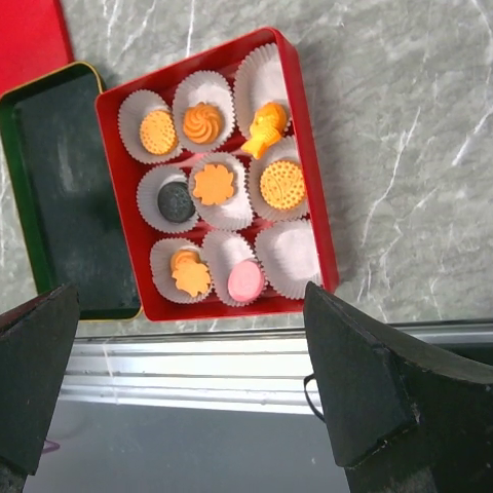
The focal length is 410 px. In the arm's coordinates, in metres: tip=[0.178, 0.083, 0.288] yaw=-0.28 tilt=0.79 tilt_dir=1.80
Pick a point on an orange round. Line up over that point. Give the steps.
Orange round: at (282, 182)
Spot straight below the gripper: (316, 217)
Error right in the picture ≈ -0.041 m
Error up in the picture ≈ 0.027 m
Picture right, in the arm's axes = (cos(yaw), sin(yaw)) = (cos(-0.28), sin(-0.28)) = (0.961, -0.276)
Picture up, in the arm's axes = (-sin(yaw), cos(yaw)) = (0.276, 0.961)
Move = error right * picture right + error up * picture up = -0.041 * (0.961, -0.276) + 0.027 * (0.276, 0.961) = (-0.032, 0.037) m
Target = tip + move = (0.178, 0.083) + (-0.032, 0.037) = (0.146, 0.120) m
Distance to move = sqrt((-0.032)^2 + 0.037^2) = 0.049 m
Lined up before the move (within 0.02 m)? 0.049 >= 0.02, so no
